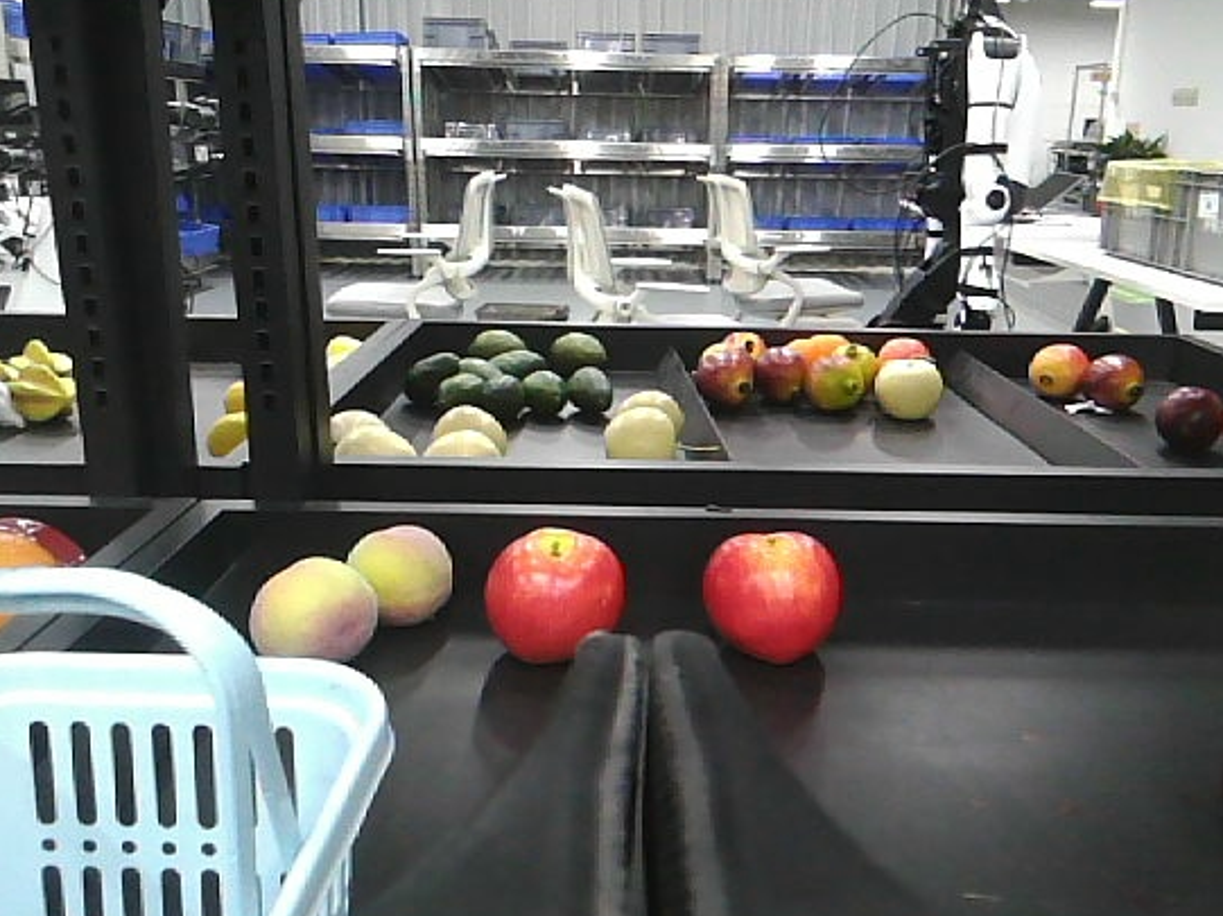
Edge to edge, the pinker apple near <772, 584> spans 0.096 m.
The pinker apple near <772, 584> has a depth from the camera of 0.758 m.
The pinker apple near <772, 584> and the pale blue-white slotted plastic basket near <143, 817> are 0.420 m apart.
